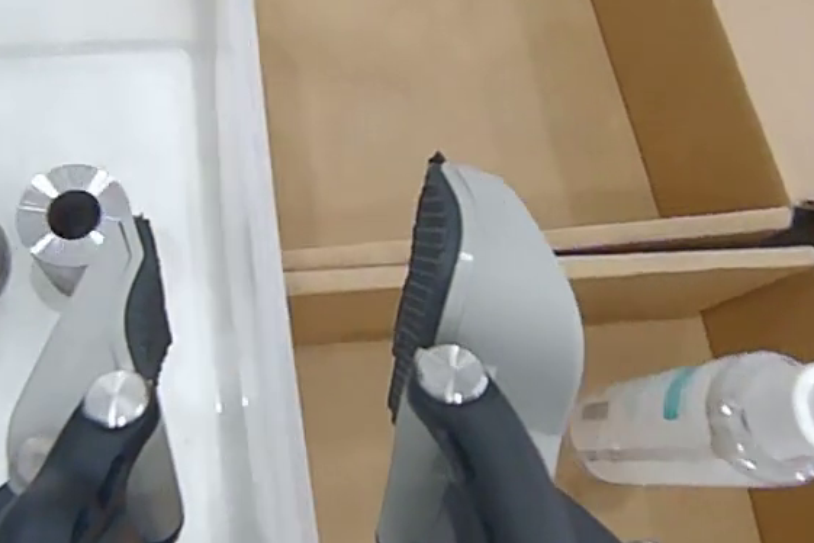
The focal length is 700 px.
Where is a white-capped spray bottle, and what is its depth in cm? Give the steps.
Location: (763, 417)
Edge pixels: (754, 353), (758, 485)
Size in the image = √((758 - 754)² + (485 - 353)²) = 132 px
Real size ≈ 3.9 cm
Distance = focal length × real size / size in the image = 700 × 3.9 / 132 = 20.7 cm
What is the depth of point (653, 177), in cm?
33.5
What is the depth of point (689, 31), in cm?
30.9
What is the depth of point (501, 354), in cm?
10.0
